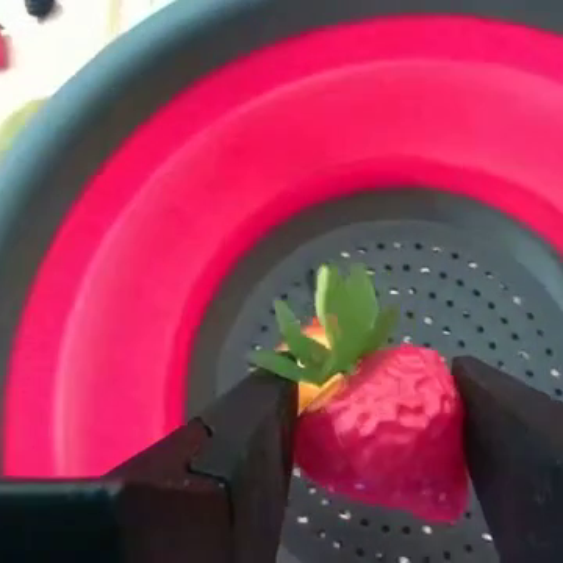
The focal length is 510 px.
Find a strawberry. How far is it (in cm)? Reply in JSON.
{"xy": [379, 432], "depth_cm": 8.9}
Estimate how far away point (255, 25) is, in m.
0.125
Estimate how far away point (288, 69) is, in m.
0.136
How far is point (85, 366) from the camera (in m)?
0.125
